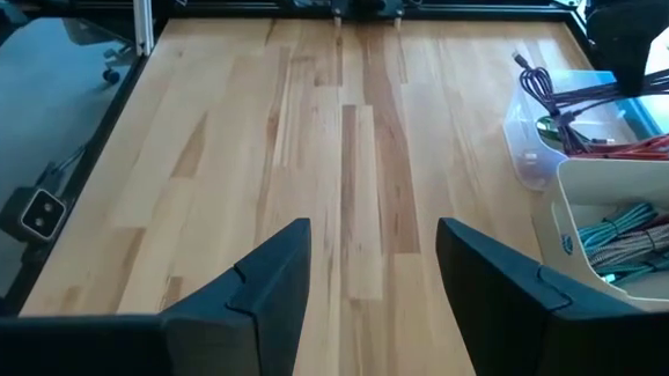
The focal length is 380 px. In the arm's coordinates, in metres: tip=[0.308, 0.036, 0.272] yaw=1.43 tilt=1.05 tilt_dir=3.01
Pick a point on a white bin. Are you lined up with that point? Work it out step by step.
White bin: pixel (597, 186)
Where the gripper would land if lowered vertically: below the image
Offset right in the image ≈ 0.266 m
Offset up in the image ≈ 0.192 m
Image right, in the arm's axes = (cos(yaw), sin(yaw)) = (cos(1.43), sin(1.43)) = (0.140, 0.990)
Image up, in the arm's axes = (-sin(yaw), cos(yaw)) = (-0.990, 0.140)
Move = offset right × image right + offset up × image up = 0.266 × (0.140, 0.990) + 0.192 × (-0.990, 0.140) = (-0.153, 0.290) m
Goal = tip + move = (0.308, 0.036) + (-0.153, 0.290) = (0.155, 0.326) m
Length of the move = √((-0.153)² + 0.290²) = 0.328 m
Lined up (within 0.02 m)? 0.328 ≥ 0.02, so no
